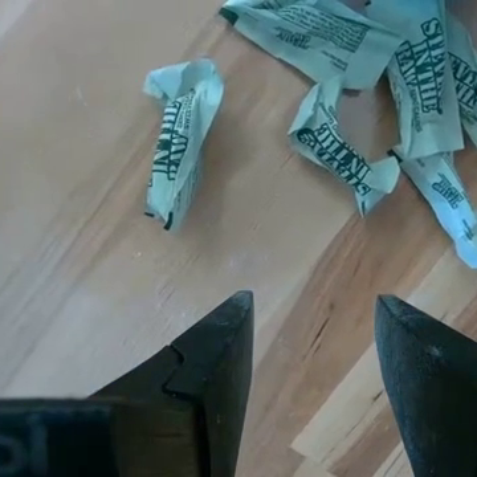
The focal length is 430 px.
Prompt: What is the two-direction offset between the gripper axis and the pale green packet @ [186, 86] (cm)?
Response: left: 4.3, then up: 5.5

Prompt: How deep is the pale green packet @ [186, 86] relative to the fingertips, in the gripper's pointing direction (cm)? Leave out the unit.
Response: 5.8

